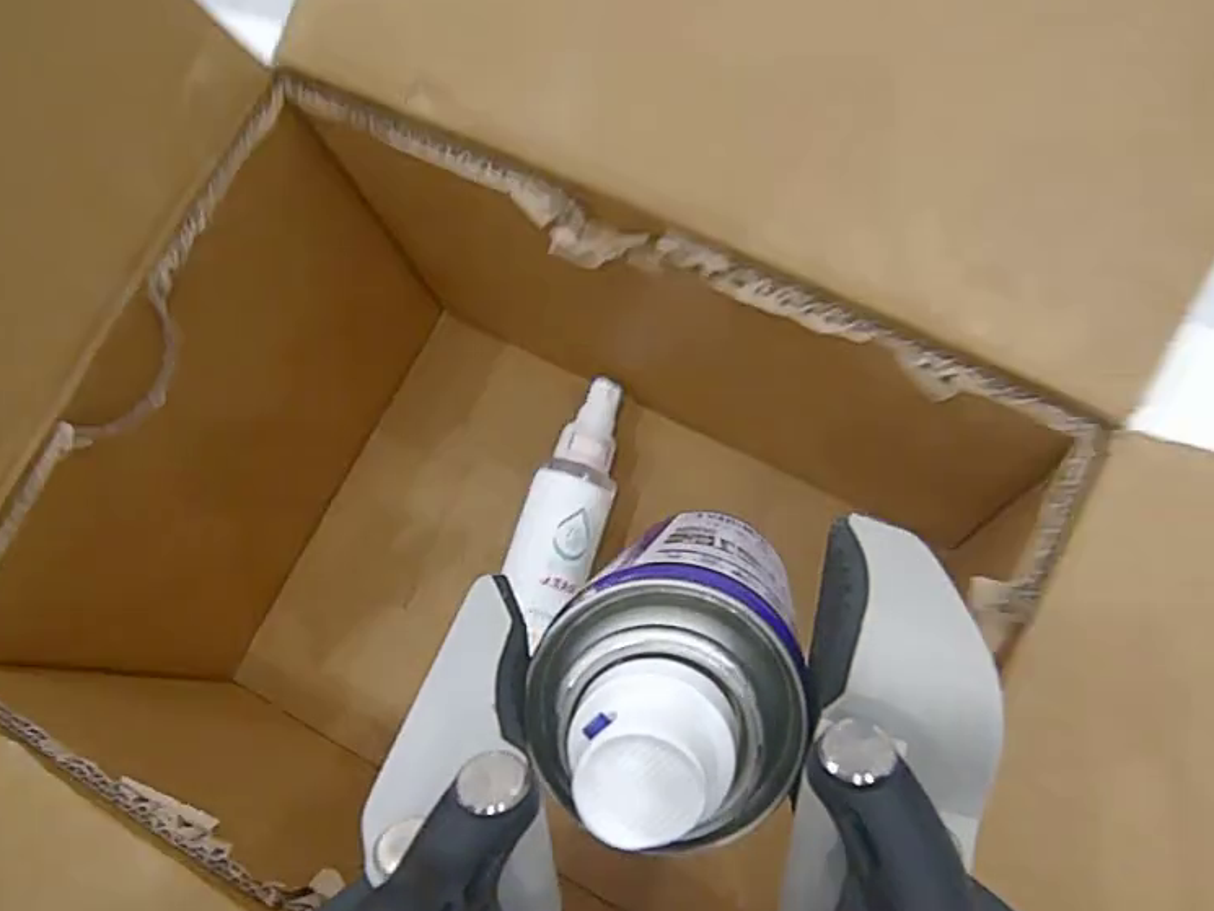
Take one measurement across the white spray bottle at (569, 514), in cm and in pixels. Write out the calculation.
Actual size: about 3.8 cm
Endpoints: (525, 500), (605, 527)
Size in pixels = sqrt((605 - 525)^2 + (527 - 500)^2) = 84 px
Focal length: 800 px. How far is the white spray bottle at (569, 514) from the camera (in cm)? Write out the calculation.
Depth = focal length * actual size / size in pixels = 800 * 3.8 / 84 = 36.2 cm
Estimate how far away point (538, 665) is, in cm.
10.7
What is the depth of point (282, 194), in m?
0.299
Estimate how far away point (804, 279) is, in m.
0.240
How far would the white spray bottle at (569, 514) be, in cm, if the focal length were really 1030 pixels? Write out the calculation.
Depth = focal length * actual size / size in pixels = 1030 * 3.8 / 84 = 46.6 cm
